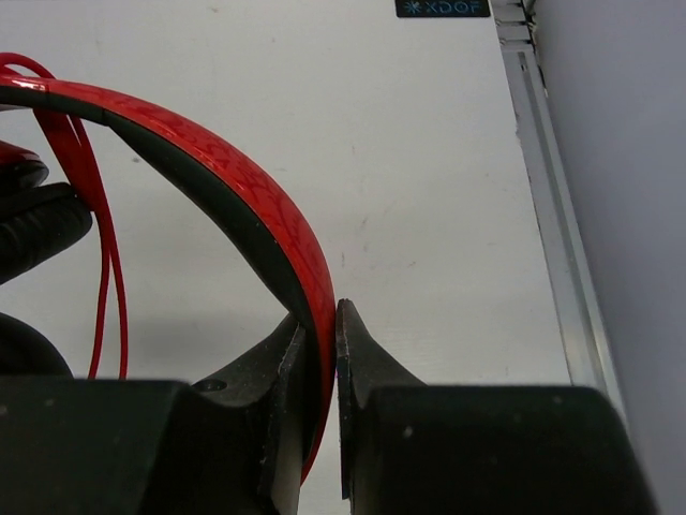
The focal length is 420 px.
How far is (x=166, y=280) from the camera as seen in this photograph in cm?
37.4

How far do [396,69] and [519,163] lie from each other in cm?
16.7

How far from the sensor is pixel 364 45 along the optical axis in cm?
46.4

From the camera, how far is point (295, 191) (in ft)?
1.33

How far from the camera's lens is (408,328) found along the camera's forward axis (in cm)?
36.4

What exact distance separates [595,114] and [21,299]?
22.13 inches

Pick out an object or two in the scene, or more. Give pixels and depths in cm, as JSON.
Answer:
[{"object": "red strip", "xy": [254, 181], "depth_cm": 11.2}]

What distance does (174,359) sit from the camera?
0.35 meters

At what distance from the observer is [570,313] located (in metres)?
0.38

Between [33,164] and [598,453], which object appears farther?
[33,164]

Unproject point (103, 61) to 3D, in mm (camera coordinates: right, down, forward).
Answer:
(-260, -219, 450)

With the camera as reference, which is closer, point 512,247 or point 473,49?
point 512,247

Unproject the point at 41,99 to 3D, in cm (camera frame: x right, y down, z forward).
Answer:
(-8.4, -4.6, 11.6)

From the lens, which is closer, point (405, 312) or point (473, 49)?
point (405, 312)

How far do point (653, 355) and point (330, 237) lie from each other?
0.951 feet

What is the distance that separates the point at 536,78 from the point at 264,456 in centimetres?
52.9

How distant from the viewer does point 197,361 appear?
0.35m

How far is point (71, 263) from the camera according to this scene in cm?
37.8
